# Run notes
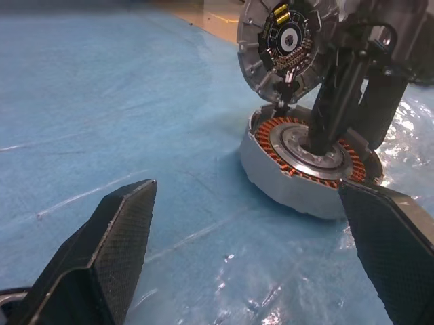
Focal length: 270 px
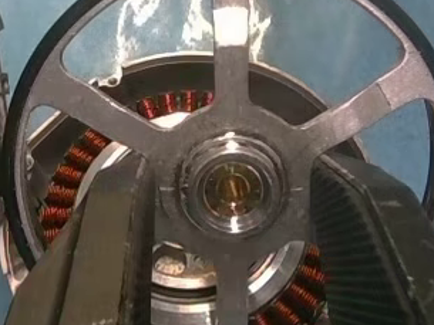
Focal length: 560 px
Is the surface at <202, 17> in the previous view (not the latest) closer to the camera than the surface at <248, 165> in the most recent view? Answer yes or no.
no
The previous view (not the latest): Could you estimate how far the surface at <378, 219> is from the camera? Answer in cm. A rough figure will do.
8 centimeters
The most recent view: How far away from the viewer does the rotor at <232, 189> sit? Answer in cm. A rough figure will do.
11 centimeters
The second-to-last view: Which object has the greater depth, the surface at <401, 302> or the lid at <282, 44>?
the lid at <282, 44>
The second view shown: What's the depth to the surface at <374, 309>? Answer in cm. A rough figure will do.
7 centimeters
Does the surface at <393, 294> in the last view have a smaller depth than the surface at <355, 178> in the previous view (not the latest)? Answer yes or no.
yes
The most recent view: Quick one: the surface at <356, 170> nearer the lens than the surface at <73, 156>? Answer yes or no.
yes
